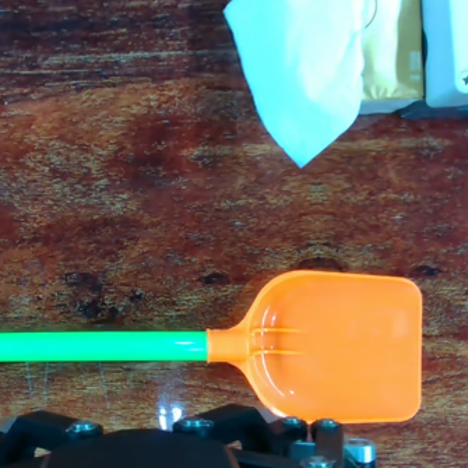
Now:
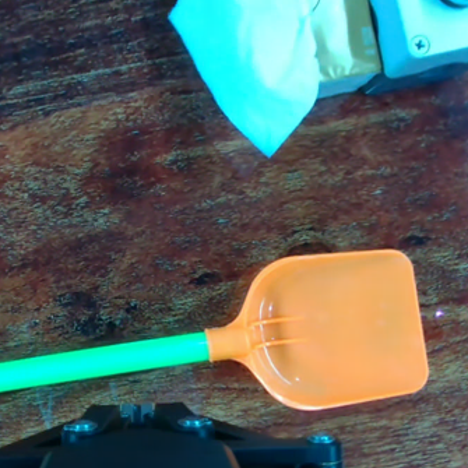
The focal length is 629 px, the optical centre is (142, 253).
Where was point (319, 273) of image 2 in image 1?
[328, 290]
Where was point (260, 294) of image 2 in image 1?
[266, 301]
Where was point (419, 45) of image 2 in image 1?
[467, 80]
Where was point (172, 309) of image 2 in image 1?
[176, 304]
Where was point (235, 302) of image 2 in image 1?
[239, 306]
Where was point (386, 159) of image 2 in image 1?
[410, 186]
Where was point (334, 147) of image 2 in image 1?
[362, 166]
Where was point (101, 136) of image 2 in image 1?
[130, 120]
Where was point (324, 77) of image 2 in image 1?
[366, 96]
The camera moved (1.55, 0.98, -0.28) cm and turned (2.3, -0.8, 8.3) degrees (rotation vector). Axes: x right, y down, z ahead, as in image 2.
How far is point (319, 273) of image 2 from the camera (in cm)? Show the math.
Same point in image 1: (328, 290)
Lens distortion: small
Without the rotation = (328, 290) rotated by (-2.3, 0.8, -8.3) degrees = (343, 287)
Disparity in x = 343 - 319 = 24 px
Pixels from centre = 343 - 142 = 201 px
Depth = (focal length × move right - pixels from centre × move ahead) / disparity = (629 × 1.55 - 201 × (-0.28)) / 24 = (974.95 - (-56.28)) / 24 = 1031.23 / 24 = 43.0 cm
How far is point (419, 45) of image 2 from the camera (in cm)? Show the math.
Same point in image 1: (467, 80)
Lens distortion: small
Without the rotation = (467, 80) rotated by (-2.3, 0.8, -8.3) degrees = (448, 60)
Disparity in x = 448 - 419 = 29 px
Pixels from centre = 448 - 142 = 306 px
Depth = (focal length × move right - pixels from centre × move ahead) / disparity = (629 × 1.55 - 306 × (-0.28)) / 29 = (974.95 - (-85.68)) / 29 = 1060.63 / 29 = 36.6 cm
